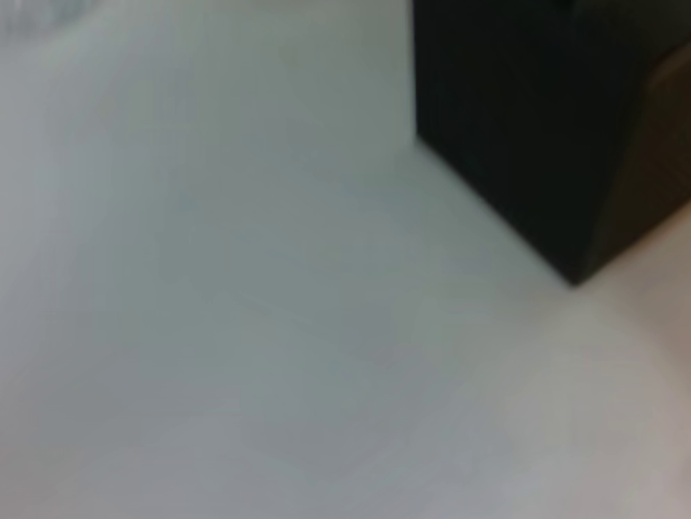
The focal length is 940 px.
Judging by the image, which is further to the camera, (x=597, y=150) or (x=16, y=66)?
(x=16, y=66)

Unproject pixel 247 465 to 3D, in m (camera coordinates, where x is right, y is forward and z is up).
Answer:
(-0.026, 0.254, -0.054)

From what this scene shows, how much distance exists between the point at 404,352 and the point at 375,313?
0.55 inches

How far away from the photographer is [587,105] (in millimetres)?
202

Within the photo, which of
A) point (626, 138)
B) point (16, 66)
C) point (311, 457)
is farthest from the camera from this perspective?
point (16, 66)

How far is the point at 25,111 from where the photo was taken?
0.306 meters

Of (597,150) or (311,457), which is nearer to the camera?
(597,150)

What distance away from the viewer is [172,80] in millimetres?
306

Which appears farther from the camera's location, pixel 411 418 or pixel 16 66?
pixel 16 66

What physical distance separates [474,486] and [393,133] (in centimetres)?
10.9

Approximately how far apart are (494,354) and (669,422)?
4.8 cm

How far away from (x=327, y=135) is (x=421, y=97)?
38 mm

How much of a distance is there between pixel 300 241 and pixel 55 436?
86mm

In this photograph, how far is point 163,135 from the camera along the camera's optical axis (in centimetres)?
29.8

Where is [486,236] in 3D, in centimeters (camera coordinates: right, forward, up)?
(4.1, 27.5, 0.7)

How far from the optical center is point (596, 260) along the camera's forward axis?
25.7cm

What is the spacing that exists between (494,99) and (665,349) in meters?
0.084

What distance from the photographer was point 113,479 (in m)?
0.255

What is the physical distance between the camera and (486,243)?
0.899 feet

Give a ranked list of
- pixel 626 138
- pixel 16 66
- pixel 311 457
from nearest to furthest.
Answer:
pixel 626 138, pixel 311 457, pixel 16 66

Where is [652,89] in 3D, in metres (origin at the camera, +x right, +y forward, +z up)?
(0.060, 0.185, 0.033)

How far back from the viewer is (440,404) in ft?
0.840

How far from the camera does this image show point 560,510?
243 mm
